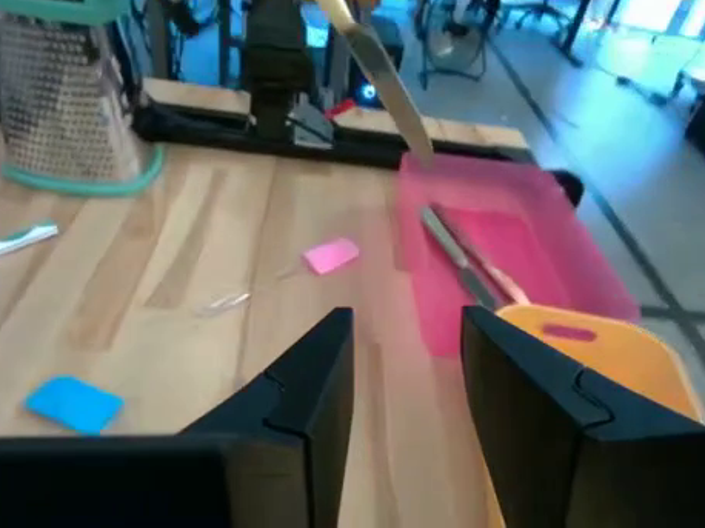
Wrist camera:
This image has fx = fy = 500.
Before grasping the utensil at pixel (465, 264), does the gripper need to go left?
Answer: No
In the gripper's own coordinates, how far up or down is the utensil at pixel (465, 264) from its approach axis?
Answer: 0.148 m down
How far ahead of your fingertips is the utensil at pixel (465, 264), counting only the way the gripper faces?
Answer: 0.401 m
